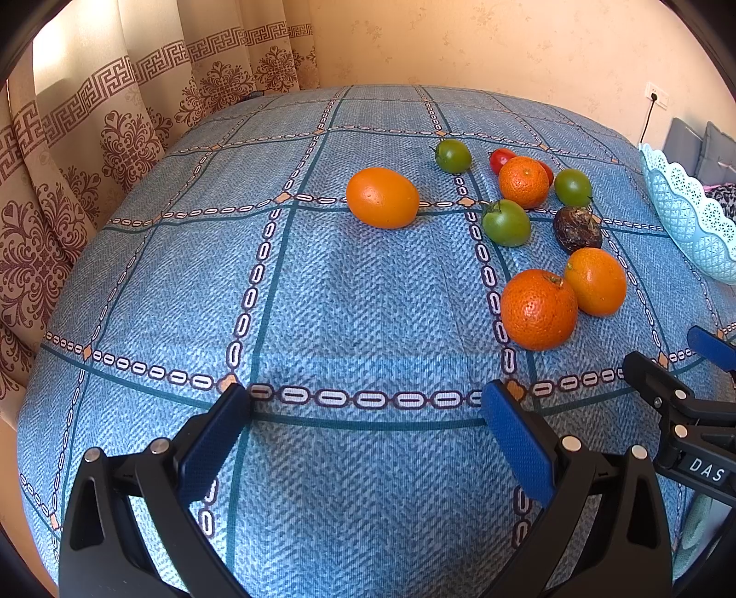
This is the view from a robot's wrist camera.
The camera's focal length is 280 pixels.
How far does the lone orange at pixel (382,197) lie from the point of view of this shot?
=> about 5.8 inches
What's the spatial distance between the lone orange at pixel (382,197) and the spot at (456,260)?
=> about 2.1 inches
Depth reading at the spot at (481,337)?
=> about 4.9 inches
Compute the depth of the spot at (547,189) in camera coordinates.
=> about 6.2 inches
